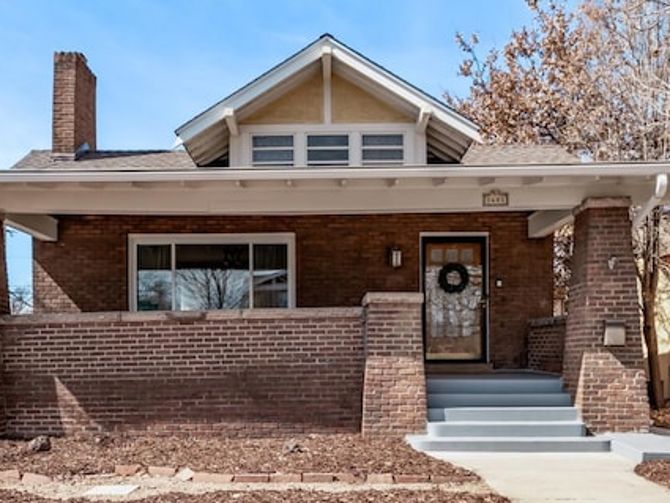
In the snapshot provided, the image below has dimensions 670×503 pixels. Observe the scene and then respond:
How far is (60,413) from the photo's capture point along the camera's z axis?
788cm

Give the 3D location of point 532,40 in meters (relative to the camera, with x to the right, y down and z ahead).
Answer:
(5.51, -5.92, 19.75)

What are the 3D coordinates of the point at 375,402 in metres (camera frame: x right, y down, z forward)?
(0.45, 1.67, 7.60)

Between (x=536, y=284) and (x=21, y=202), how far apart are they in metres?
7.27

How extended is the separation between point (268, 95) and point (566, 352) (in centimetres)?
550

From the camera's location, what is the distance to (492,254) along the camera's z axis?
414 inches

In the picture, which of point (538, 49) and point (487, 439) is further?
point (538, 49)

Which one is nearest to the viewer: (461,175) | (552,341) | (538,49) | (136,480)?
(136,480)

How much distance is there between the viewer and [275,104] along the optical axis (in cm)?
1053

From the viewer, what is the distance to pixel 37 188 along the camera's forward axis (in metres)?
7.67

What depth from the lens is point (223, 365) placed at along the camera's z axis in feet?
26.0

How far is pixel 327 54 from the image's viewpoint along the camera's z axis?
10100mm

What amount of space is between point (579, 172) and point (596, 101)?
9011mm

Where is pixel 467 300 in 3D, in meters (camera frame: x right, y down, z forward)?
(2.01, 0.75, 10.60)

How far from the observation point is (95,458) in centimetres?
671

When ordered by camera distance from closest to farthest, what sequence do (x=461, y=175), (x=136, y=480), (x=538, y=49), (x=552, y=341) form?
(x=136, y=480)
(x=461, y=175)
(x=552, y=341)
(x=538, y=49)

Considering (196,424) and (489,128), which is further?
(489,128)

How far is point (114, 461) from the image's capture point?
258 inches

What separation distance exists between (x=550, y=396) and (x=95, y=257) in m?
6.61

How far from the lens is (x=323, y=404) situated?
25.9ft

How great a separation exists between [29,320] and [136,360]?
4.45ft

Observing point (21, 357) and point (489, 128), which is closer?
point (21, 357)

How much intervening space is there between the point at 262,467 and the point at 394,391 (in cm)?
196
